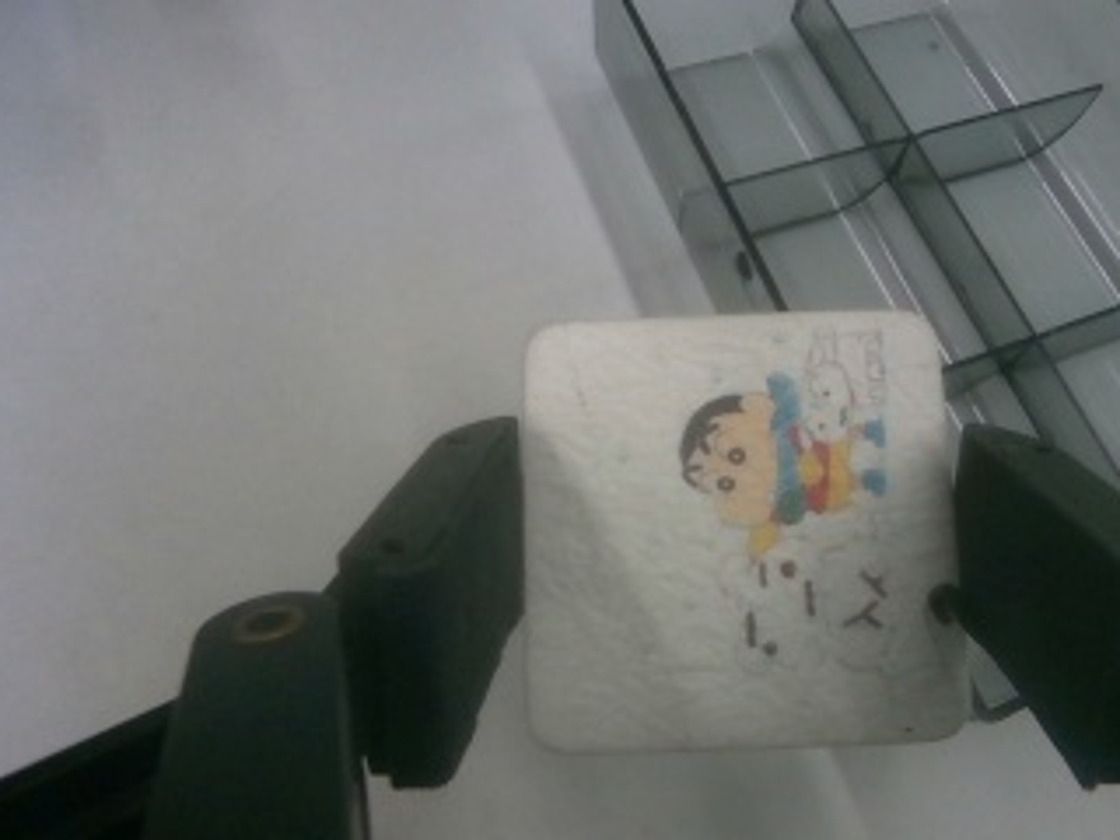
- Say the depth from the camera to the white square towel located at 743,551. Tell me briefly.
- Its depth is about 8.5 cm.
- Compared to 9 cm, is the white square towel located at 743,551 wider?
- No.
